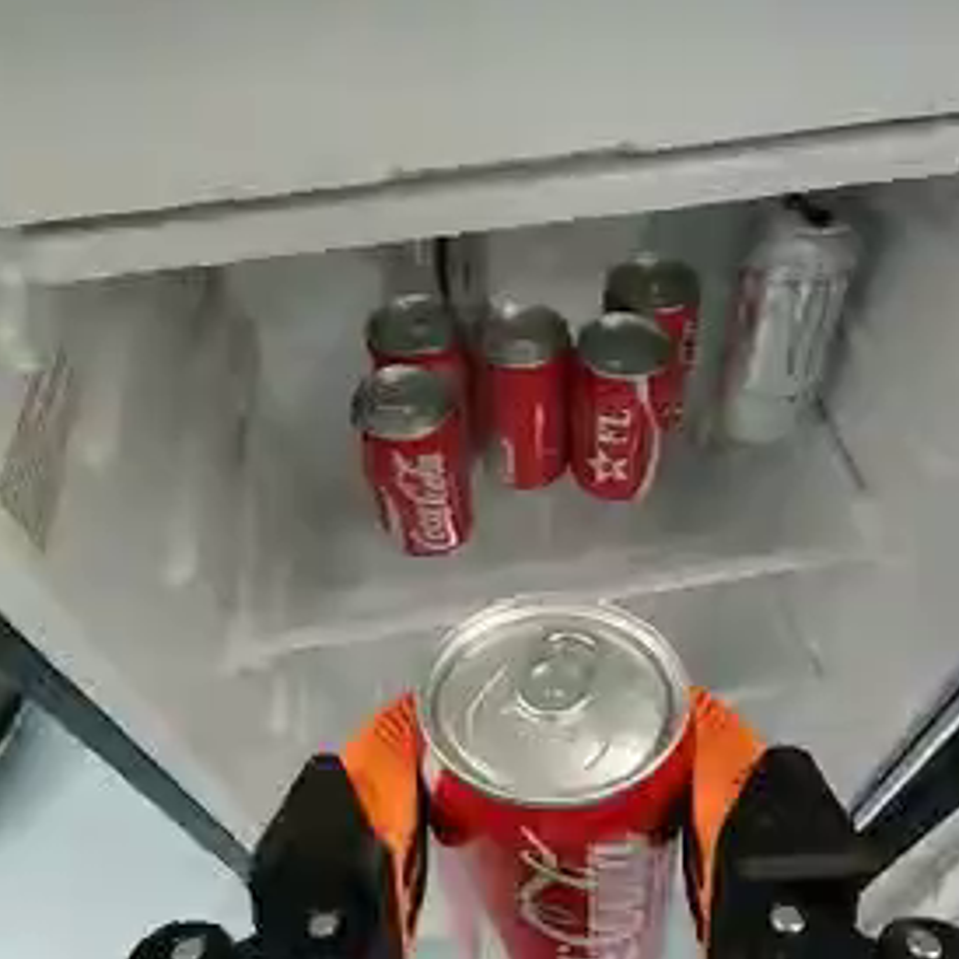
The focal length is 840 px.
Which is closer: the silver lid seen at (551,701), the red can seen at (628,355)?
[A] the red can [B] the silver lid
B
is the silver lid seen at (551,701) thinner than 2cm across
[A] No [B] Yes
A
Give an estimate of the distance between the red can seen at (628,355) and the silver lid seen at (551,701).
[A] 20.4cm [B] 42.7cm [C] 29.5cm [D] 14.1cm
C
